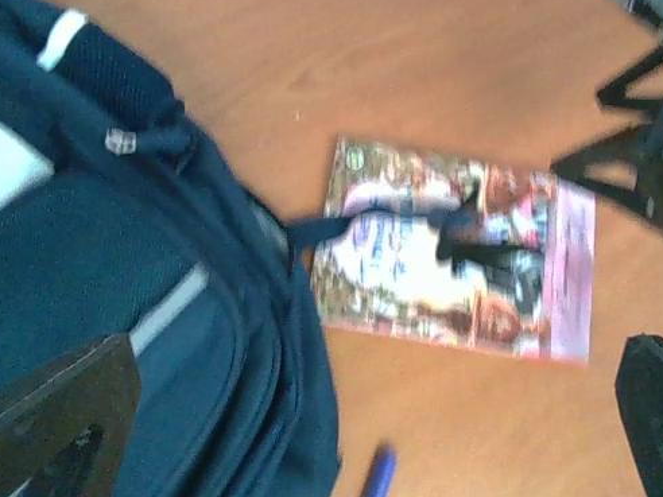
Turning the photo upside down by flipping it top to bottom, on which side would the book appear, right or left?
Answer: Right.
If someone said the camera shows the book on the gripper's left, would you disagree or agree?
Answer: Disagree.
